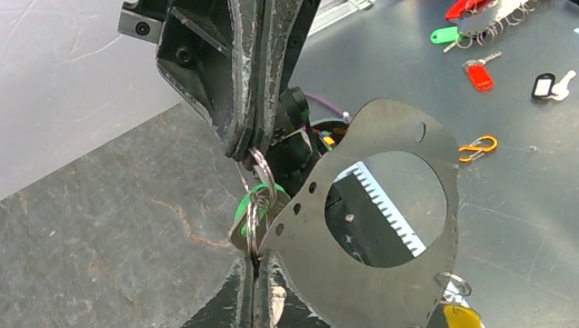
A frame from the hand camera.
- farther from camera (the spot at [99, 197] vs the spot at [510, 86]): spot at [99, 197]
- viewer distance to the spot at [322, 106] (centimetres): 73
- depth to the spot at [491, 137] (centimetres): 60
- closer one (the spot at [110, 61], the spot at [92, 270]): spot at [92, 270]
